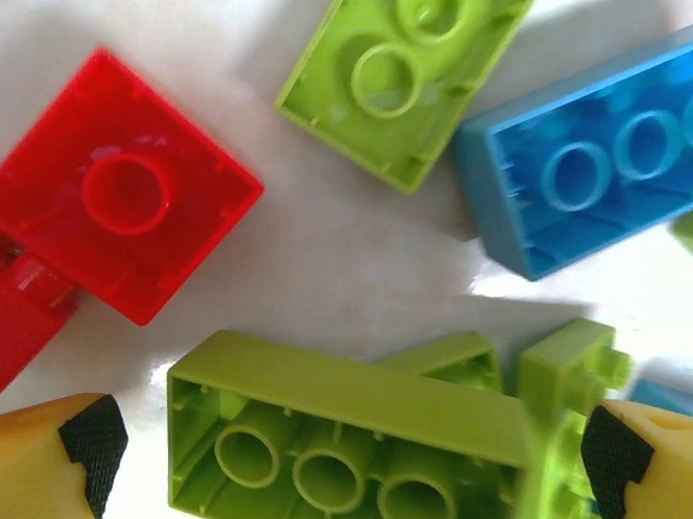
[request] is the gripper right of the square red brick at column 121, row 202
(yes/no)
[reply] Yes
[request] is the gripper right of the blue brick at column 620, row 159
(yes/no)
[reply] No
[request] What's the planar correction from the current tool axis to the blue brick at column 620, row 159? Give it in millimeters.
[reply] 52 mm to the right, then 47 mm up
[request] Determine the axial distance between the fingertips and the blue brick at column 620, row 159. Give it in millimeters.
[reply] 20 mm
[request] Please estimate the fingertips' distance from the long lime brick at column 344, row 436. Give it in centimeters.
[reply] 0.8 cm
